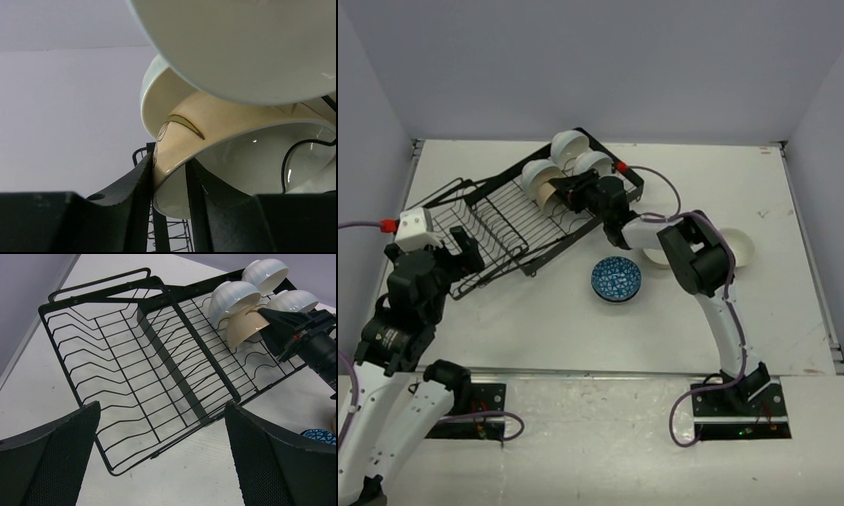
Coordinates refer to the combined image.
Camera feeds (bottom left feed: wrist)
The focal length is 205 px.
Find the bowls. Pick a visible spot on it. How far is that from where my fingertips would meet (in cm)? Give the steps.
Where the fingertips would meet: pixel (159, 415), depth ≈ 14.8 cm
Bowls: pixel (235, 298), depth ≈ 40.1 cm
Ahead = object depth - fingertip depth = 40.1 - 14.8 = 25.3 cm
Right of the fingertips ≈ 13.3 cm
Down from the fingertips ≈ -18.8 cm
Total distance = √(ahead² + right² + down²) = √(25.3² + 13.3² + (-18.8)²) = 34.2 cm
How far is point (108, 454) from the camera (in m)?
0.36
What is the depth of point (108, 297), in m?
0.38
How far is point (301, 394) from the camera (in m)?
0.48
